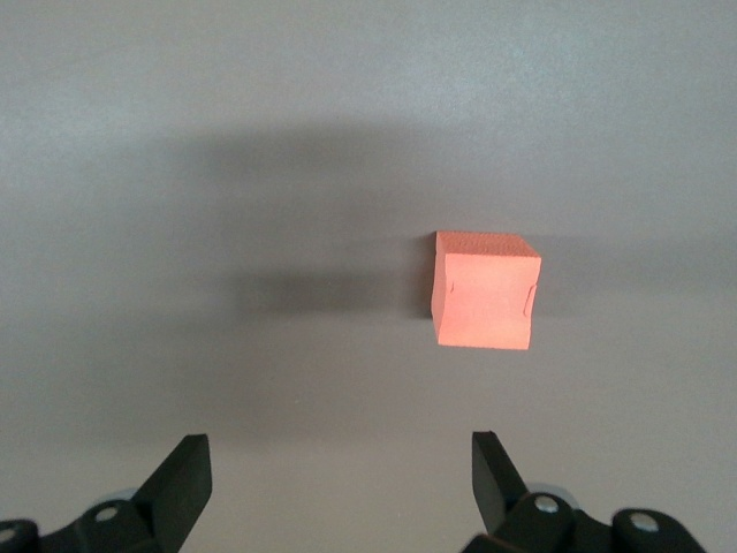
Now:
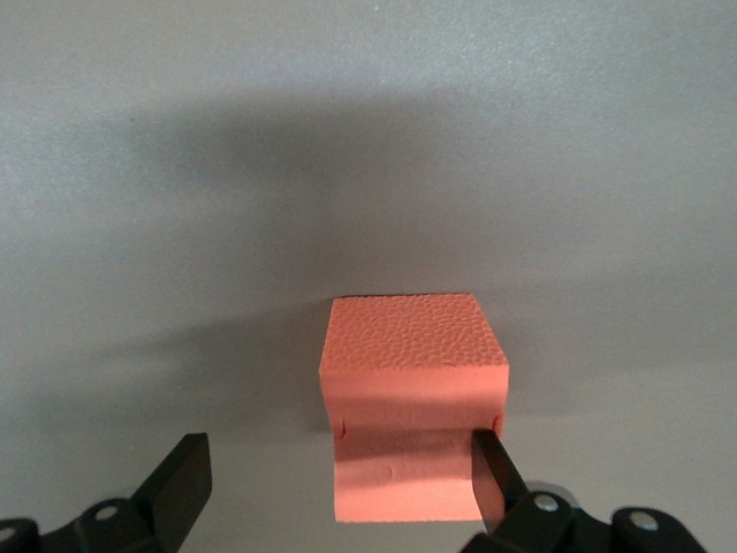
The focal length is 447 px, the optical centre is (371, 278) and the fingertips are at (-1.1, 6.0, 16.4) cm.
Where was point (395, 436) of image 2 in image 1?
[479, 292]
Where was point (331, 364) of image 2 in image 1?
[449, 252]
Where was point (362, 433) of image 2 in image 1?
[461, 290]
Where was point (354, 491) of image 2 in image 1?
[454, 326]
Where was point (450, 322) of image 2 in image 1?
[507, 243]
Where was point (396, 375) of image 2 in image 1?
[483, 259]
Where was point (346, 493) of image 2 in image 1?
[449, 327]
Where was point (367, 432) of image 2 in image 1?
[464, 290]
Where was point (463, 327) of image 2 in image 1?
[515, 245]
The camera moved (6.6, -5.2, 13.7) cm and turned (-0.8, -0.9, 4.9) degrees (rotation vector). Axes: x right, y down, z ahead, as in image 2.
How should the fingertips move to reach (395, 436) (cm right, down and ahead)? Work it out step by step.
In image 1: (479, 292)
Lens distortion: small
Corrected for the turn = (479, 292) rotated by (0.8, 0.9, -4.9) degrees = (487, 276)
Parallax in y = 276 - 436 = -160 px
Pixels from centre = 276 - 278 = -2 px
Depth = (focal length · move down - pixels from centre · move ahead) / parallax = (447 · (-5.2) - (-2) · 13.7) / (-160) = (-2324.4 - (-27.4)) / (-160) = -2297 / (-160) = 14.4 cm
Right of the camera = (x - centre x) · depth / focal length = (395 - 371) · 14.4 / 447 = 0.8 cm
Down from the camera = (y - centre y) · depth / focal length = (436 - 278) · 14.4 / 447 = 5.1 cm
From the fingertips = (right, down, depth) - fingertips = (0.8, 5.1, 14.4) - (-1.1, 6.0, 16.4) = (1.9, -0.9, -2.0) cm
Would closing now pinch that exact spot? maybe
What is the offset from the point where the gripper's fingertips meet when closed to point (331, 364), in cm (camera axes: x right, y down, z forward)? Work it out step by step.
In image 1: (449, 252)
Lens distortion: small
Corrected for the turn = (449, 252) rotated by (0.8, 0.9, -4.9) degrees = (454, 239)
Parallax in y = 239 - 364 = -125 px
Pixels from centre = 239 - 278 = -39 px
Depth = (focal length · move down - pixels from centre · move ahead) / parallax = (447 · (-5.2) - (-39) · 13.7) / (-125) = (-2324.4 - (-534.3)) / (-125) = -1790.1 / (-125) = 14.3 cm
Right of the camera = (x - centre x) · depth / focal length = (331 - 371) · 14.3 / 447 = -1.3 cm
Down from the camera = (y - centre y) · depth / focal length = (364 - 278) · 14.3 / 447 = 2.8 cm
From the fingertips = (right, down, depth) - fingertips = (-1.3, 2.8, 14.3) - (-1.1, 6.0, 16.4) = (-0.2, -3.2, -2.1) cm
Would closing now pinch that exact spot? no
